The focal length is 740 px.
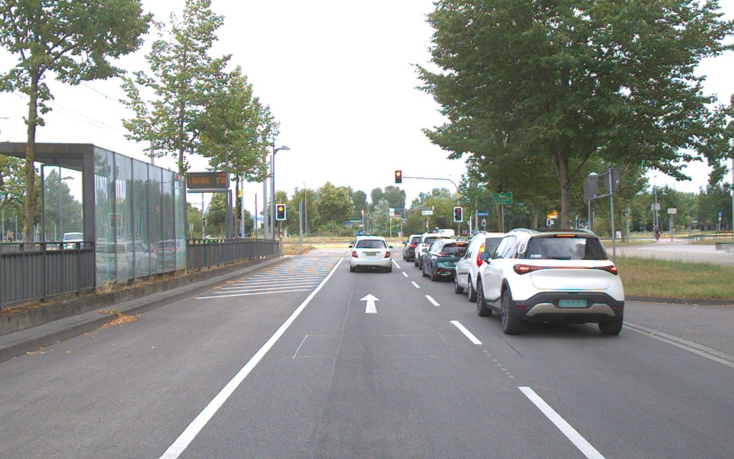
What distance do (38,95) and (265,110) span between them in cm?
2045

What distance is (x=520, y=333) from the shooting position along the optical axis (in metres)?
11.7

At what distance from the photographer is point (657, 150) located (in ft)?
70.9

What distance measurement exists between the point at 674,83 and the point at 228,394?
19009 millimetres

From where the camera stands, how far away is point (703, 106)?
2311 cm

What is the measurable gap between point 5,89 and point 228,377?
8.31 meters

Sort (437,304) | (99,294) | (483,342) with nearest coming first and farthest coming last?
1. (483,342)
2. (99,294)
3. (437,304)

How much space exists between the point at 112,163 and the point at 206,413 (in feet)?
33.0

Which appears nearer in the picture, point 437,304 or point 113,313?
point 113,313

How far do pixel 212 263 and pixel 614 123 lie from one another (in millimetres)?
13460

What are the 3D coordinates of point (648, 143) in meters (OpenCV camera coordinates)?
(7.97, -2.33, 20.88)

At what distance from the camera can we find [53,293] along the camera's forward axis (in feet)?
40.2

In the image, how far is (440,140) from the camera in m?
32.0

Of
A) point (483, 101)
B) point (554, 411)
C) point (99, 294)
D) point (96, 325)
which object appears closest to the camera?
point (554, 411)

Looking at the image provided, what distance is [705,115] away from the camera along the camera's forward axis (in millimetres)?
22859

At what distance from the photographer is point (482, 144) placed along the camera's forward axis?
30.7 meters

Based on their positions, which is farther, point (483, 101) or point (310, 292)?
point (483, 101)

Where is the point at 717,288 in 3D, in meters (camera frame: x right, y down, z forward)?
(8.04, 1.30, 16.83)

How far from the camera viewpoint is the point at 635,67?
22408 millimetres

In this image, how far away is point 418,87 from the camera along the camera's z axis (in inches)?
974

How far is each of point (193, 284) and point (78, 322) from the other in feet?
30.0

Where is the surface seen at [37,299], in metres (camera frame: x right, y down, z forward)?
(-5.11, 1.04, 11.61)

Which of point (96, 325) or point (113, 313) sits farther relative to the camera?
point (113, 313)
